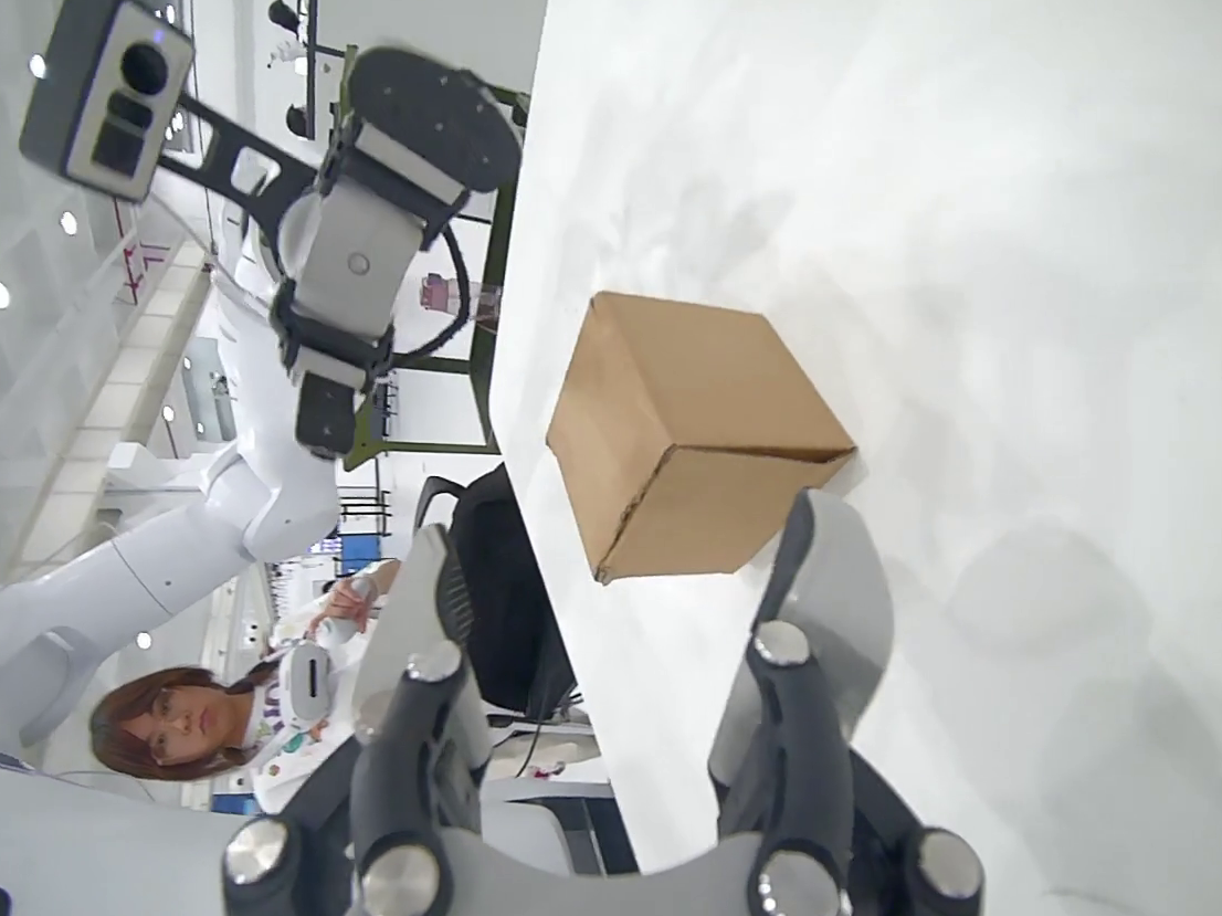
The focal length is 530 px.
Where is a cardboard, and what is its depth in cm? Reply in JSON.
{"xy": [688, 431], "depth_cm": 16.5}
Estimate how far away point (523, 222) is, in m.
0.54
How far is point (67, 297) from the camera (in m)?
4.45
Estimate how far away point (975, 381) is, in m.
0.15
